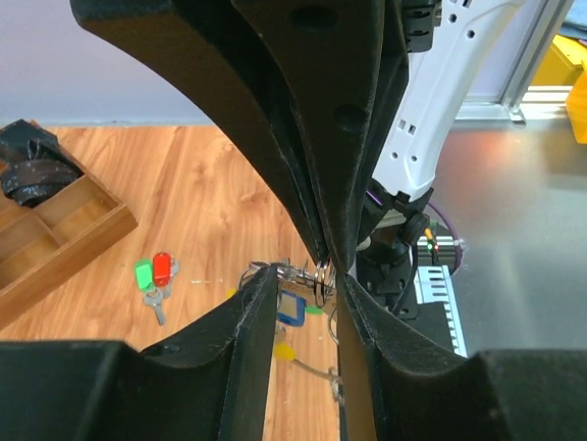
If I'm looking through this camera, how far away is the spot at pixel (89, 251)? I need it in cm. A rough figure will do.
The spot at pixel (89, 251) appears at a camera distance of 52 cm.
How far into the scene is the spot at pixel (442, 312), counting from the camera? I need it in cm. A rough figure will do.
The distance from the camera to the spot at pixel (442, 312) comes out to 47 cm.
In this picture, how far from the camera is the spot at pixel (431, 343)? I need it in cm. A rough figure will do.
The distance from the camera to the spot at pixel (431, 343) is 8 cm.
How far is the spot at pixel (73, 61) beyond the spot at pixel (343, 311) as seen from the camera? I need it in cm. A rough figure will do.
The extra depth of the spot at pixel (73, 61) over the spot at pixel (343, 311) is 55 cm.
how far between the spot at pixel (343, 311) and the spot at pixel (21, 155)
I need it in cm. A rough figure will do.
The estimated distance from the spot at pixel (21, 155) to the spot at pixel (343, 311) is 59 cm.
